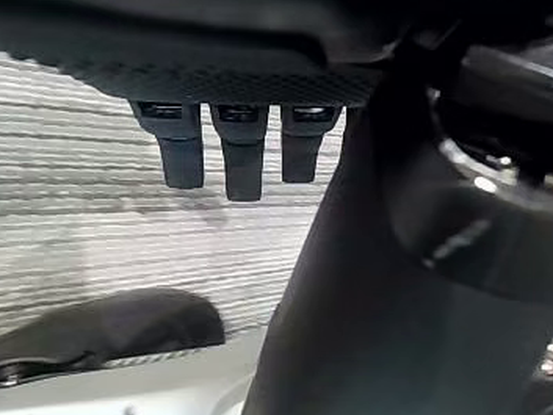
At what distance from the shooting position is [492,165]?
0.06 metres

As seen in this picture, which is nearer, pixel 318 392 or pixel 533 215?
pixel 533 215

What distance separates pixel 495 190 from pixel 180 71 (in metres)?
0.05

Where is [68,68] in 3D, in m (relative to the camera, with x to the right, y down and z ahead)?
(-0.030, -0.020, 0.069)

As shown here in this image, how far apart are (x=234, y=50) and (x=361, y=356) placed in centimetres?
4.4

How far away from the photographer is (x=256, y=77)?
73mm

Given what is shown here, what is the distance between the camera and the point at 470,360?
6.0 centimetres

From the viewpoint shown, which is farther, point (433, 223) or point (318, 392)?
point (318, 392)

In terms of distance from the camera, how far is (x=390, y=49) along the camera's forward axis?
2.41 inches

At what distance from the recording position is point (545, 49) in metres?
0.06

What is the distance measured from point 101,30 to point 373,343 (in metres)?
0.05

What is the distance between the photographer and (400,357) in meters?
0.06

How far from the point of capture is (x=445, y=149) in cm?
5.0

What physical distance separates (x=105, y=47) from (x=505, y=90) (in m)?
0.05

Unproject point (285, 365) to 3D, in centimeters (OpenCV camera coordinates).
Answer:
(0.2, 2.6, 7.9)

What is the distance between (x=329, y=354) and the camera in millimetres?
69

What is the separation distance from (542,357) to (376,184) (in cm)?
3.4

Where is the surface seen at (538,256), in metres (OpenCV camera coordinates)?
(0.028, 0.005, 0.050)

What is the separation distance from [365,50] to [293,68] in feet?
0.04

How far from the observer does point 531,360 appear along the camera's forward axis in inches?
2.43
